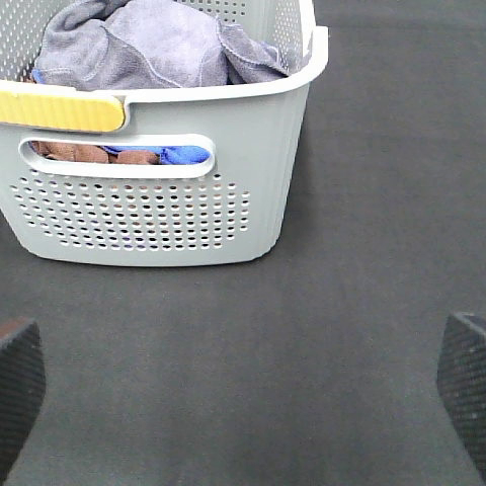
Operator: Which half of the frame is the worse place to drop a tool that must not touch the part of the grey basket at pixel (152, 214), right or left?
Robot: left
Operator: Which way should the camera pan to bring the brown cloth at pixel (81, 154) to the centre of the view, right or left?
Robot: left
